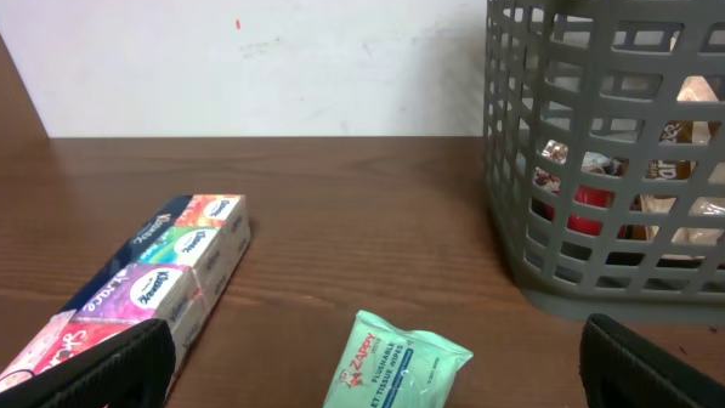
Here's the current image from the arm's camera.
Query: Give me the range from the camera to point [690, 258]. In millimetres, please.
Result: Roughly 256 millimetres
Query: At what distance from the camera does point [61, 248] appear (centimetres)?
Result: Roughly 40 centimetres
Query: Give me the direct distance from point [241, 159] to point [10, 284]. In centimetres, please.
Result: Roughly 29 centimetres
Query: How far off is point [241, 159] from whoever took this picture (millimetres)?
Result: Roughly 565 millimetres
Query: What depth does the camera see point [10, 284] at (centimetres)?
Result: Roughly 36 centimetres
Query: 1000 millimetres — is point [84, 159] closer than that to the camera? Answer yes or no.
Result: Yes
